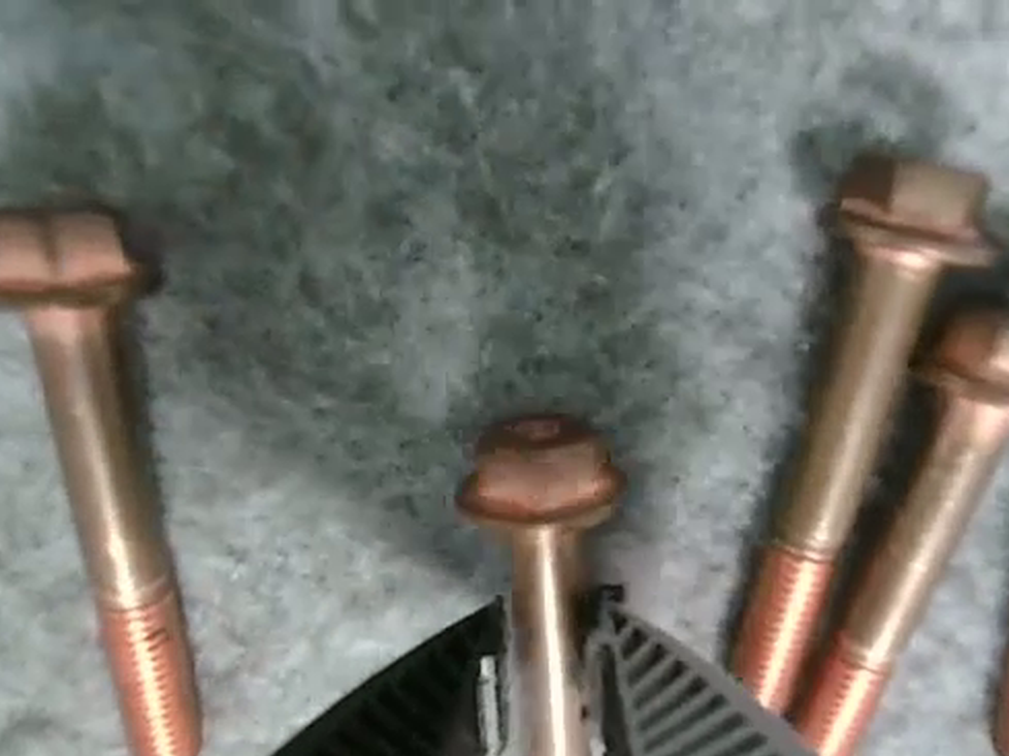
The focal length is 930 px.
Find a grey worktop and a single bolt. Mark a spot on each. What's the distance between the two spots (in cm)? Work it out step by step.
Grey worktop: at (424, 186), depth ≈ 13.0 cm
Single bolt: at (93, 476), depth ≈ 13.1 cm
Offset across the image ≈ 6.1 cm
Depth offset = 13.1 - 13.0 = 0.1 cm
Distance = √(offset across the image² + depth offset²) = √(6.1² + 0.1²) = 6.1 cm
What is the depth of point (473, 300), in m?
0.14
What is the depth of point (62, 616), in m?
0.15
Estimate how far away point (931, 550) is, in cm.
14.2
